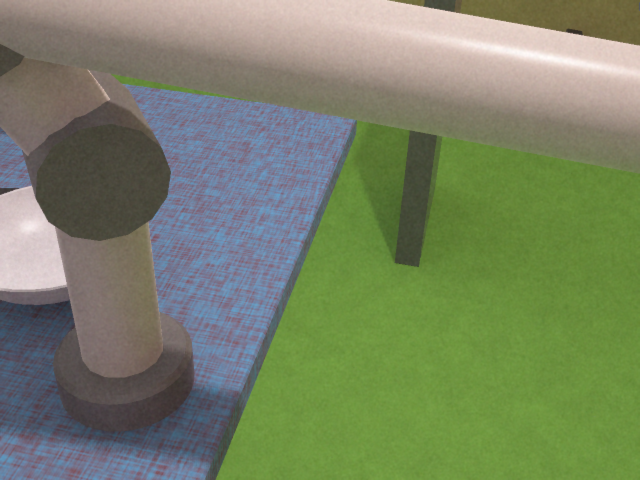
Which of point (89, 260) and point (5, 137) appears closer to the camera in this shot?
point (89, 260)

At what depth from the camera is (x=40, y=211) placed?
69.8 cm

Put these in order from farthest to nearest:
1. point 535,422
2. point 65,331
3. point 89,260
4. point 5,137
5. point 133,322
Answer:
point 535,422
point 5,137
point 65,331
point 133,322
point 89,260

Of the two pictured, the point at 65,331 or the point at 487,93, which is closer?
the point at 487,93

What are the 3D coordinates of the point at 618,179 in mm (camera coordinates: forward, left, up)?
(2652, -1027, 208)

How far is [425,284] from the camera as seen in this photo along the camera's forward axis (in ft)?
7.070

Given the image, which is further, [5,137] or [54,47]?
[5,137]

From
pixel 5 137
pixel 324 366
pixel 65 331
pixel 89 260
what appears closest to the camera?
pixel 89 260

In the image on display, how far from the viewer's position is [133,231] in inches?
18.28

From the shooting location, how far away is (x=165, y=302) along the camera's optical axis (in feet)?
2.093

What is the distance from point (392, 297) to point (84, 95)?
5.714 ft

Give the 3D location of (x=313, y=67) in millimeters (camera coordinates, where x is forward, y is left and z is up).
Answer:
(336, 3, 75)

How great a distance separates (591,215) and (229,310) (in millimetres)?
2065

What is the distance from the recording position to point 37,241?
2.258 feet

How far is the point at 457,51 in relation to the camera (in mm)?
330

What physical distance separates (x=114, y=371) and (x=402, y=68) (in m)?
0.302

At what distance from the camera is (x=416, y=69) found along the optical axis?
331 mm

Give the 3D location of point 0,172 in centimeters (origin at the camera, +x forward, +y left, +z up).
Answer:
(79.2, 32.8, 6.9)

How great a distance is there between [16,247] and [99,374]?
212mm

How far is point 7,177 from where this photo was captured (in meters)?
0.785

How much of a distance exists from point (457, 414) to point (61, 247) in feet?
4.737

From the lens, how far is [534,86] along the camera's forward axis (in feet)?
1.076

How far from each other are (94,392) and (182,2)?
0.927 feet
